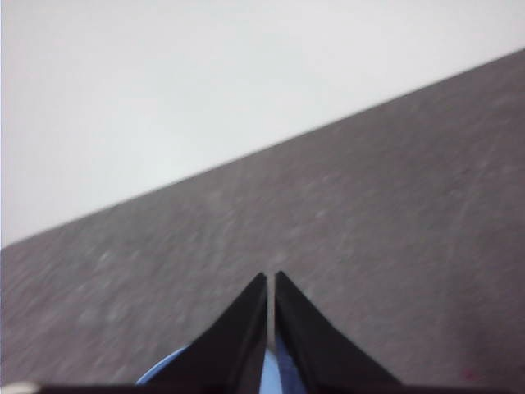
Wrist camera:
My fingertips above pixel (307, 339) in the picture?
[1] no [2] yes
2
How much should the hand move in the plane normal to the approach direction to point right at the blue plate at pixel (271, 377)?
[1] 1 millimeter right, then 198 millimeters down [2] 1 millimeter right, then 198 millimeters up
1
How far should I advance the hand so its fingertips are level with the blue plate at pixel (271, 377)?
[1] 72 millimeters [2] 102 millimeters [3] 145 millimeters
3
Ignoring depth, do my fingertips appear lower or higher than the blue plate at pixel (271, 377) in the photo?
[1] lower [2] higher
2
